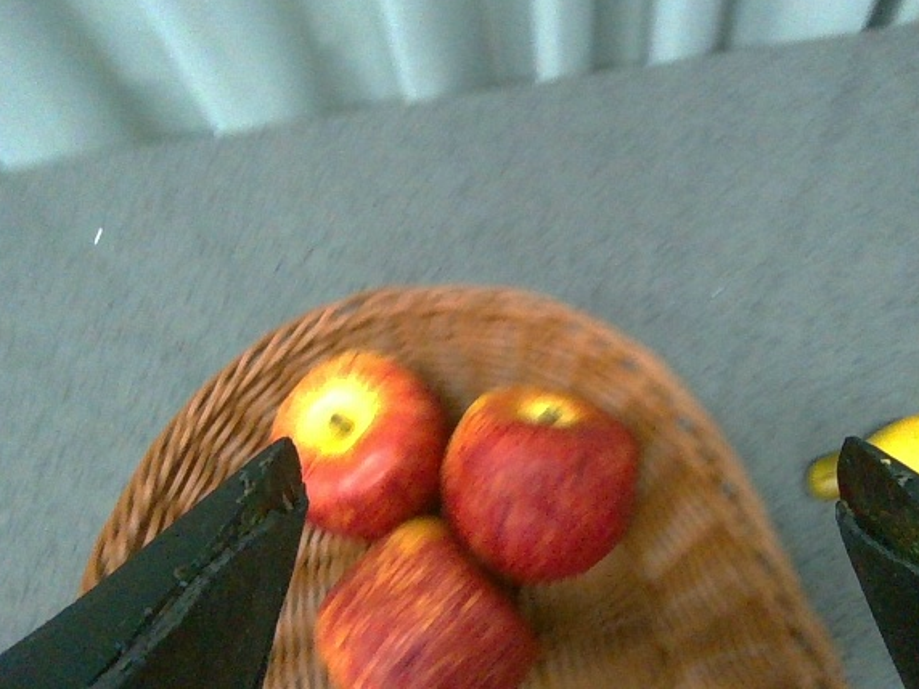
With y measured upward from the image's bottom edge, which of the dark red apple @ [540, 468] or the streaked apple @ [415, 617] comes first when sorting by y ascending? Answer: the streaked apple
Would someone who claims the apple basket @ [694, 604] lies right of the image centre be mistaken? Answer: no
